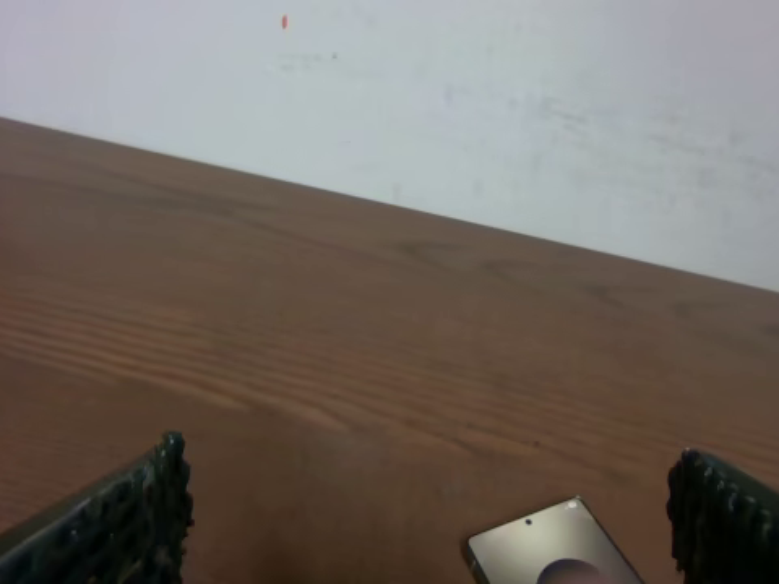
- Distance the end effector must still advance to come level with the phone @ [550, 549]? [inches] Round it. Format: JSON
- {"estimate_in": 4}
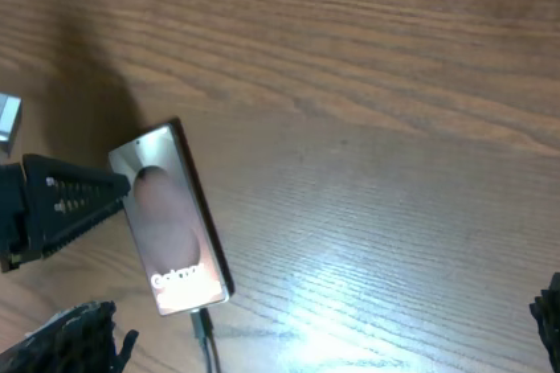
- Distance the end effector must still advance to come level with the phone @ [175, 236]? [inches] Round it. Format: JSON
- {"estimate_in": 10}
